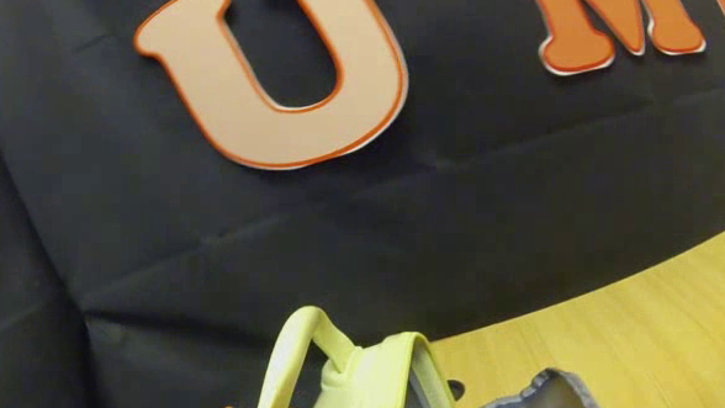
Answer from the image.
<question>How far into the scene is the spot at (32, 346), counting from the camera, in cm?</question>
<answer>42.8 cm</answer>
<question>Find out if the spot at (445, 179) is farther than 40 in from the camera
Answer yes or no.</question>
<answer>no</answer>
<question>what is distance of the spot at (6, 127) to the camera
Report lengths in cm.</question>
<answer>48.6 cm</answer>
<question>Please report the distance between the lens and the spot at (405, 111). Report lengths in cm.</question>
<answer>51.0 cm</answer>
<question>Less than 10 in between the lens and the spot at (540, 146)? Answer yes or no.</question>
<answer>no</answer>
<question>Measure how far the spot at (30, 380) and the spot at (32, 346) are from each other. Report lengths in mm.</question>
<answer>66 mm</answer>
